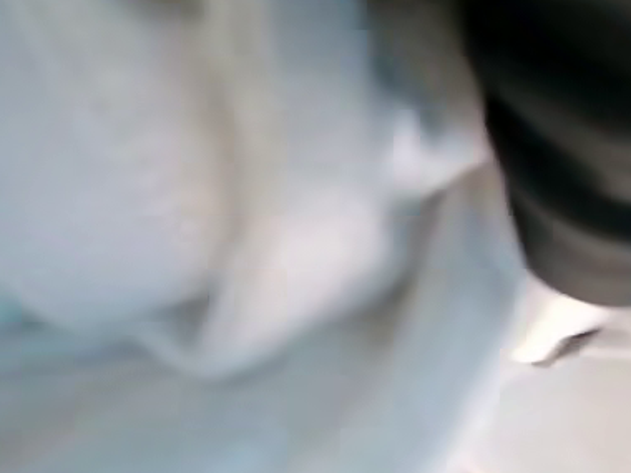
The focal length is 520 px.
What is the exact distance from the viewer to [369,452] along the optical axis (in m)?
0.072

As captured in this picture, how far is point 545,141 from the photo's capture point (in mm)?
61

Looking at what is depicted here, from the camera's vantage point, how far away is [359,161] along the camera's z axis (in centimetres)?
6.5

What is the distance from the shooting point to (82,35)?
0.211 ft

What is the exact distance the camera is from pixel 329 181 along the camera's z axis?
65 millimetres

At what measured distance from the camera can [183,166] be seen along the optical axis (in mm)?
67

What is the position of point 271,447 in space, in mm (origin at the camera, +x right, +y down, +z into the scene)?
(-7, 31, 74)

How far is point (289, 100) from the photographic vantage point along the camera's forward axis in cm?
6.3

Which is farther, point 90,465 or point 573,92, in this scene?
point 90,465

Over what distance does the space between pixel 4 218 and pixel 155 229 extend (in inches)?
0.65

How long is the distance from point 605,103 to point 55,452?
8.3 cm

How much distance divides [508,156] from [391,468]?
4.7 centimetres

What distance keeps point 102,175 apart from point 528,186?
5.1 cm

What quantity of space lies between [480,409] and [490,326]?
13 mm

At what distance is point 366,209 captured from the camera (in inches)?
2.65

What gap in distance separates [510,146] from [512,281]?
0.80 inches

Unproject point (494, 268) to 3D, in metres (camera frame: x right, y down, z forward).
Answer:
(0.026, 0.004, 0.073)

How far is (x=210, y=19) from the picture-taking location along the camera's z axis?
2.45 inches

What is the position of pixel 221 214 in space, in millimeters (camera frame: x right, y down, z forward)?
(-11, -2, 69)
